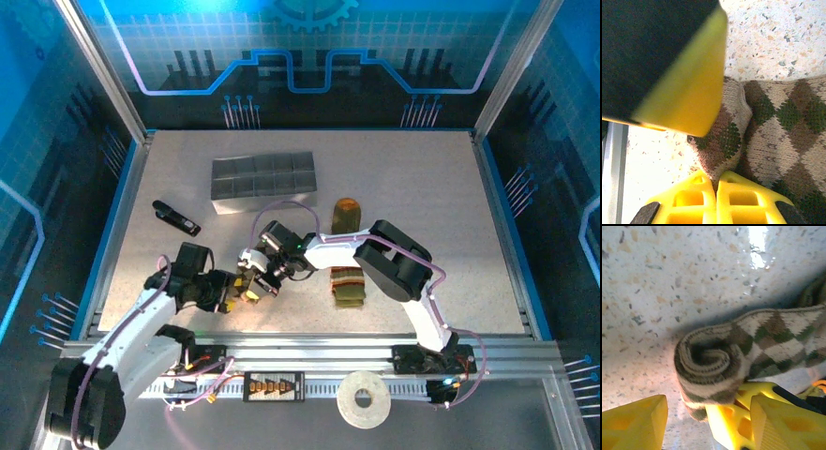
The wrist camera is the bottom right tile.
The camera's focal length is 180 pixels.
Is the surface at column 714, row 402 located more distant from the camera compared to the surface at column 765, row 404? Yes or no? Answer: Yes
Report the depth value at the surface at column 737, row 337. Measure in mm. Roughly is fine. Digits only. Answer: 98
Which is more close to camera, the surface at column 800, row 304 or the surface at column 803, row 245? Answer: surface at column 803, row 245
